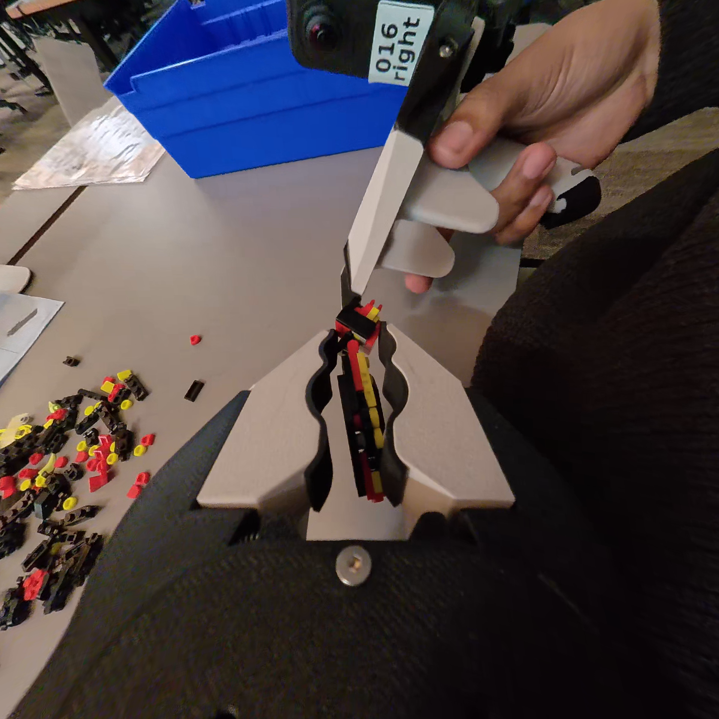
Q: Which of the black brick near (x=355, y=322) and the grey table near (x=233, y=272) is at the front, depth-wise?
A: black brick
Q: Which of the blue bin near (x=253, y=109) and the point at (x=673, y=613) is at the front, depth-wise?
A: point at (x=673, y=613)
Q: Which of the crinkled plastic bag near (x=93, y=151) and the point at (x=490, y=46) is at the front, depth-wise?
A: point at (x=490, y=46)
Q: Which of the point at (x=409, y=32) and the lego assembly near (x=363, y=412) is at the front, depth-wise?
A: lego assembly near (x=363, y=412)
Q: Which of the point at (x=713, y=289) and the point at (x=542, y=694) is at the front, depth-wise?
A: point at (x=542, y=694)
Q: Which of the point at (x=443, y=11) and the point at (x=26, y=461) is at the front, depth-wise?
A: point at (x=443, y=11)
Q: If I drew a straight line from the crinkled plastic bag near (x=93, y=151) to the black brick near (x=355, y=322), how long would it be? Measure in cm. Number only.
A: 63.5
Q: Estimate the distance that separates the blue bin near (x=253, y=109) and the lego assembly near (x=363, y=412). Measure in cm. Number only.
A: 33.5
